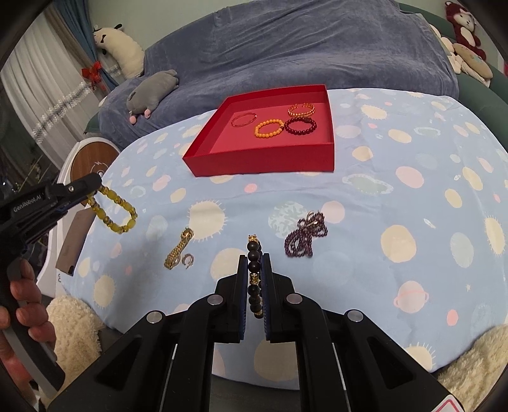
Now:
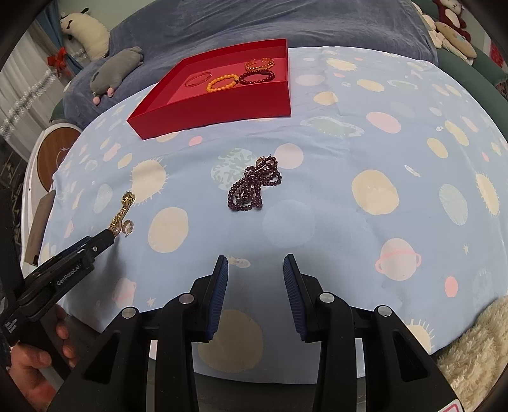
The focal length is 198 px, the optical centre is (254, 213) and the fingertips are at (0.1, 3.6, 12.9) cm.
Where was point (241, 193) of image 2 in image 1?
[296, 242]
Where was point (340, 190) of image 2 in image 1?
[371, 242]
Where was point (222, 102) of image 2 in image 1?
[275, 155]
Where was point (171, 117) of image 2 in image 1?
[226, 162]
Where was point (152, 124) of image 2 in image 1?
[207, 165]
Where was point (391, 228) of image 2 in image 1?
[409, 273]
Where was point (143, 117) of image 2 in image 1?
[199, 158]
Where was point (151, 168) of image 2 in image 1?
[209, 209]
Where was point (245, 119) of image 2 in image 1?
[294, 171]
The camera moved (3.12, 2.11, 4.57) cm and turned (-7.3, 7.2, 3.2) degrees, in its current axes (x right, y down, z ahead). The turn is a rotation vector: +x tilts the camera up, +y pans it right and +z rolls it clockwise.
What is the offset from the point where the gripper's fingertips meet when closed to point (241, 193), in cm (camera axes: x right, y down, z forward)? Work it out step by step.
Match in image 1: (296, 242)
Lens distortion: small
With the camera's turn undone = (296, 242) rotated by (7.3, -7.2, -3.2) degrees = (271, 215)
Parallax in x = 271 − 241 = 30 px
Pixels from centre = 271 − 254 = 17 px
Depth = (focal length × move right − pixels from centre × move ahead) / parallax = (198 × 3.12 − 17 × 4.57) / 30 = (617.76 − 77.69) / 30 = 540.07 / 30 = 18.0 cm
Right of the camera = (x − centre x) × depth / focal length = (241 − 254) × 18.0 / 198 = -1.2 cm
Down from the camera = (y − centre y) × depth / focal length = (193 − 213) × 18.0 / 198 = -1.8 cm
Offset = (right, down, depth) − fingertips = (-1.2, -1.8, 18.0) − (0.1, 3.6, 12.9) = (-1.3, -5.4, 5.1) cm
Between the fingers? no
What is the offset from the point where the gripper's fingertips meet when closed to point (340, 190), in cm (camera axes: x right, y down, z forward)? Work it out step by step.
Match in image 1: (371, 242)
Lens distortion: too large to triangulate
Estimated depth ≈ 16.0 cm
Right of the camera ≈ 7.4 cm
Down from the camera ≈ -2.0 cm
Offset = (right, down, depth) − fingertips = (7.4, -2.0, 16.0) − (0.1, 3.6, 12.9) = (7.3, -5.6, 3.1) cm
Between the fingers? no
